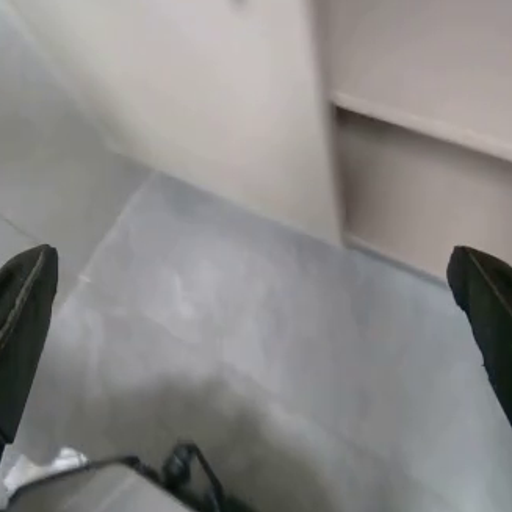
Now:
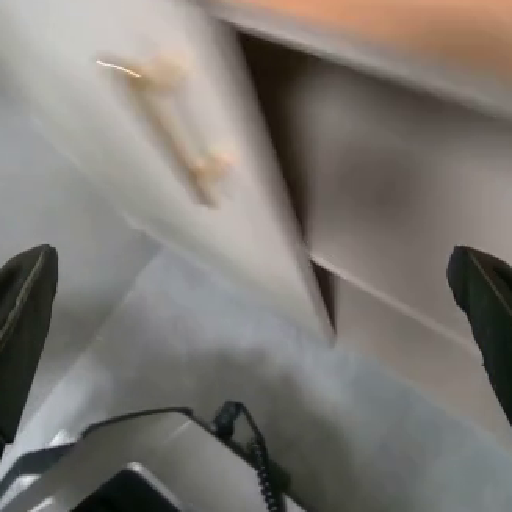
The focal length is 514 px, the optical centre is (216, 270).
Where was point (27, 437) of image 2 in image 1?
out of view
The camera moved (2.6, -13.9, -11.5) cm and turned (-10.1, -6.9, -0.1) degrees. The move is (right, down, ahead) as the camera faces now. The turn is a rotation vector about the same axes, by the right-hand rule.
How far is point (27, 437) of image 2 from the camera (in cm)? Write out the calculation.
In image 1: out of view, so can't triangulate
Depth: about 108.8 cm
